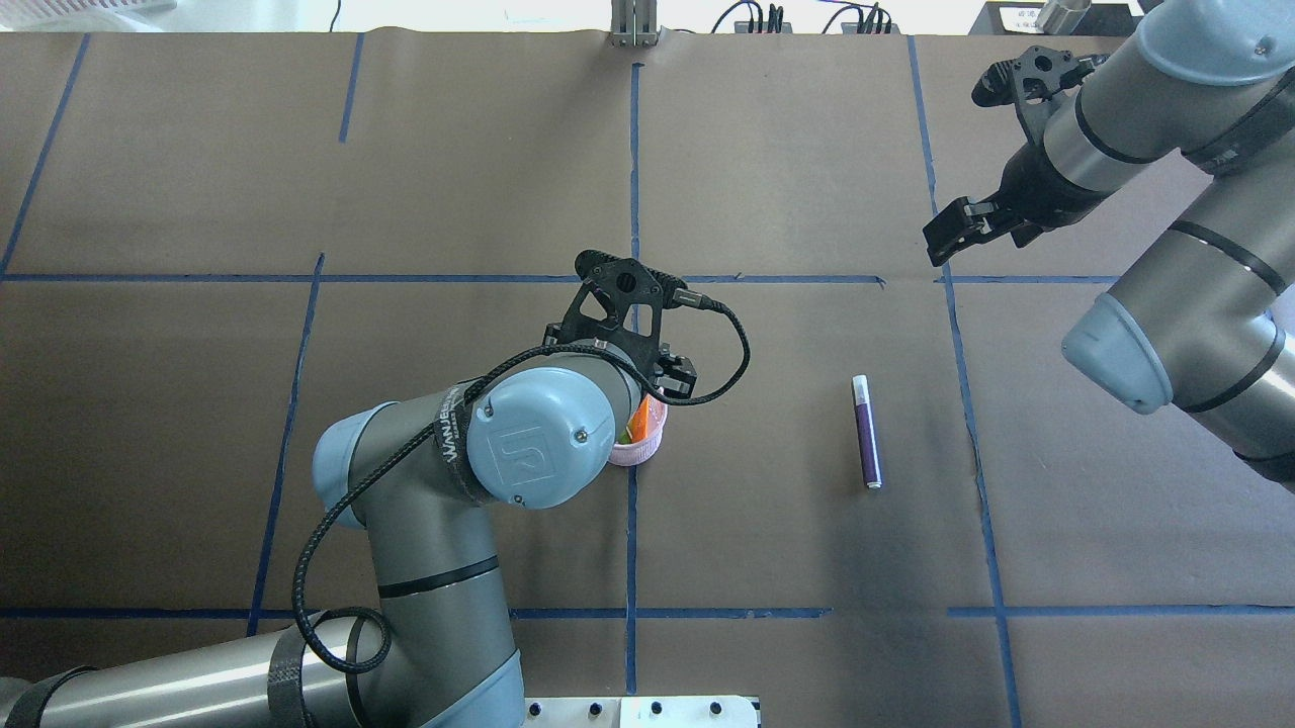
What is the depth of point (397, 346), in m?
0.863
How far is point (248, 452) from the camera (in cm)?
81.7
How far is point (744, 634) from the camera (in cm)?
75.3
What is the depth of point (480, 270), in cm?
89.9
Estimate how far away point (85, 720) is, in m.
0.422
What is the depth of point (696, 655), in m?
0.740
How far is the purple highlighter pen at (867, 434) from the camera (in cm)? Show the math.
Actual span ~ 13.5 cm
Edges: (860, 377), (874, 490)
Span in pixels = sqrt((874 - 860)**2 + (490 - 377)**2) = 114 px
Focal length ~ 710 px
Distance from the camera = focal length * actual span / span in pixels = 710 * 13.5 / 114 = 84.1 cm
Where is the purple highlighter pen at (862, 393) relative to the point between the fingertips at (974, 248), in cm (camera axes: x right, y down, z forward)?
-7.3, 15.1, 13.1
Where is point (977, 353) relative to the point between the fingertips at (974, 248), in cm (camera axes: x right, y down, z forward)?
7.5, 10.3, 15.6
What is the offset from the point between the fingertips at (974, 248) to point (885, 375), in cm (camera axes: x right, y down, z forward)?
-3.9, 13.0, 15.0
